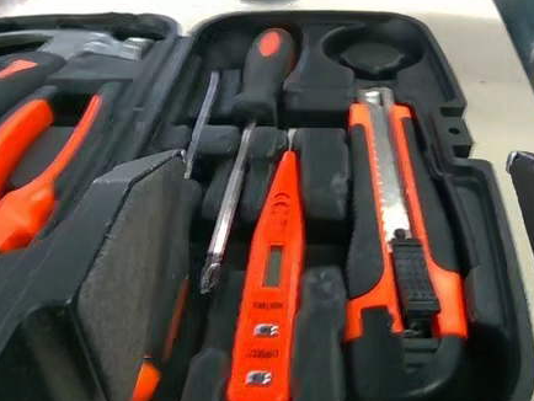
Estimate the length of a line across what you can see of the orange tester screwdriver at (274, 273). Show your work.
Actual span ≈ 1.8 cm
Edge pixels: (247, 270), (301, 276)
Span in the image = √((301 − 247)² + (276 − 270)²) = 54 px
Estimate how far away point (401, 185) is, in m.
0.191
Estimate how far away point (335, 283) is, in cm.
15.9
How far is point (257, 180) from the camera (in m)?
0.201
